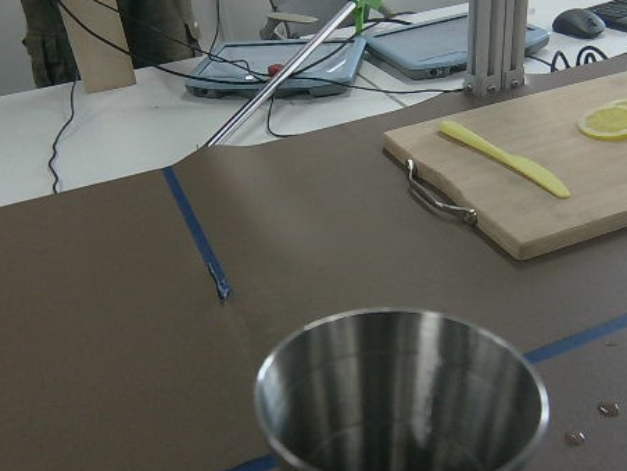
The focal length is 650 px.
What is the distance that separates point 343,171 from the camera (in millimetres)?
637

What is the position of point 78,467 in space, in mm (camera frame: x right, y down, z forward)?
(-133, 131, 370)

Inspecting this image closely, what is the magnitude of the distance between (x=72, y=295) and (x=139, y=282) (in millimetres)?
51

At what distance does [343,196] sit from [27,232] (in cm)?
28.8

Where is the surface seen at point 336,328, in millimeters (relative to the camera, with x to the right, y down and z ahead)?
(8, 33, 231)

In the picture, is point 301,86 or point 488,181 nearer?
point 488,181

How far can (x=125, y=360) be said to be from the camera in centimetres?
44.0

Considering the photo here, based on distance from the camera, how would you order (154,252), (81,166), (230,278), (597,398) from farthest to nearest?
(81,166) > (154,252) > (230,278) > (597,398)

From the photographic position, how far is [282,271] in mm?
507

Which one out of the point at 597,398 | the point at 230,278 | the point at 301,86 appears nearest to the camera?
the point at 597,398

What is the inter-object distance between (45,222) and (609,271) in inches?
19.19

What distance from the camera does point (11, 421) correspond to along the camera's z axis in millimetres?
405

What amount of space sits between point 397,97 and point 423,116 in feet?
1.151

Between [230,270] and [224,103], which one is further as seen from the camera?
[224,103]

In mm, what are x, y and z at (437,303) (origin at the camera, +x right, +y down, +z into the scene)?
(88, 48, 456)

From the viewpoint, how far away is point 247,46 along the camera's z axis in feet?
4.115

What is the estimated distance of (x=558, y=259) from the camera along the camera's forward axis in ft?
1.593

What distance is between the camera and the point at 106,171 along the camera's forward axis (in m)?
0.934

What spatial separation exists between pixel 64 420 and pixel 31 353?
0.251ft

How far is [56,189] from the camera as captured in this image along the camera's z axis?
2.968 ft

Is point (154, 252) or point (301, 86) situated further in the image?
point (301, 86)

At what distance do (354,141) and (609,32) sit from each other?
2.718 feet

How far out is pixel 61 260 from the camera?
0.550m
